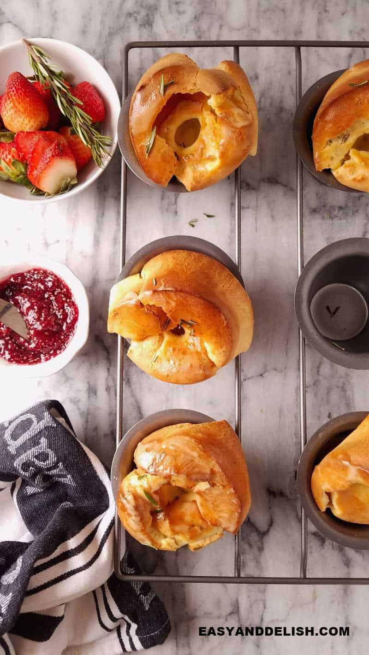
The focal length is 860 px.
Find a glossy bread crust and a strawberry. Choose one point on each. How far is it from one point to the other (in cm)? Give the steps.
Glossy bread crust: at (182, 317), depth ≈ 51.6 cm
Strawberry: at (51, 164), depth ≈ 57.1 cm
Offset across the image ≈ 13.5 cm
Depth offset = 57.1 - 51.6 = 5.5 cm
Straight-line distance = √(offset across the image² + depth offset²) = √(13.5² + 5.5²) = 14.6 cm
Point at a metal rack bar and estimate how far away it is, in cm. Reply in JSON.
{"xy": [237, 360], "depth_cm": 58.9}
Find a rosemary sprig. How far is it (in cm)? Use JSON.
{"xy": [68, 102], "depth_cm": 57.9}
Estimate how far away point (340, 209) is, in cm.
60.8
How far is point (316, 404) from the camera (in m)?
0.606
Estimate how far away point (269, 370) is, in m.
0.608
